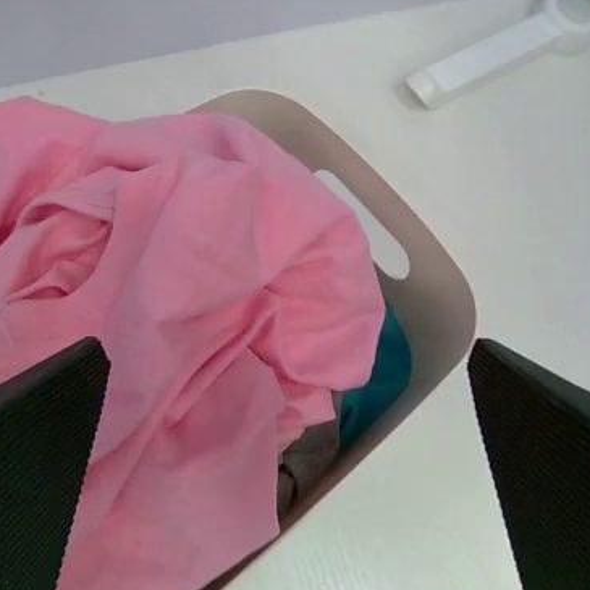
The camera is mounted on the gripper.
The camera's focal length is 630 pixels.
distance gripper fingertips→the white tub at 432,278 (m)? Answer in JSON. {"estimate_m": 0.213}
Please report the left/right offset of the teal garment at 388,359 from the gripper. Answer in m. Answer in JSON. Use signs: + is right. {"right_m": 0.059}
Tool tip moves 0.33 m along its heading. Still short of the teal garment at 388,359 afterwards? Answer in JSON. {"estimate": false}
